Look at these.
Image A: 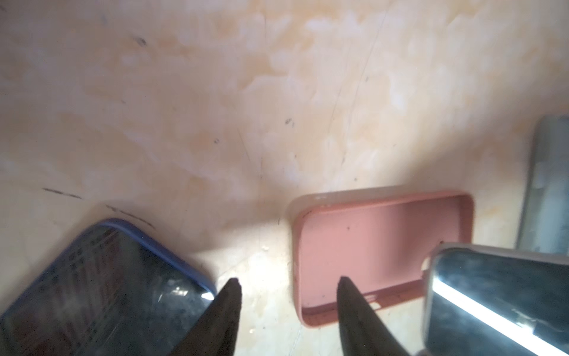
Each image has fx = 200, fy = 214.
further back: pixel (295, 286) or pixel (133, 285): pixel (295, 286)
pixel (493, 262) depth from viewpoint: 3.9 in
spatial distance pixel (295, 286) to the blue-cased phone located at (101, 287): 3.9 in
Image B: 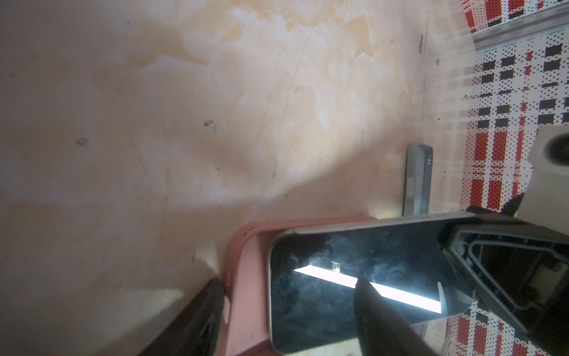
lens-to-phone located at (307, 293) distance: 4.5 in
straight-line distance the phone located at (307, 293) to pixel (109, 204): 4.0 in
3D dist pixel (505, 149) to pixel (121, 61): 28.7 in
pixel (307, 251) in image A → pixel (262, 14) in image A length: 5.1 in
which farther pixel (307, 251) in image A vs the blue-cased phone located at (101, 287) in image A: pixel (307, 251) in image A
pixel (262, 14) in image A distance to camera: 4.1 in
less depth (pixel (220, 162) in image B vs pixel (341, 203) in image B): pixel (220, 162) in image B
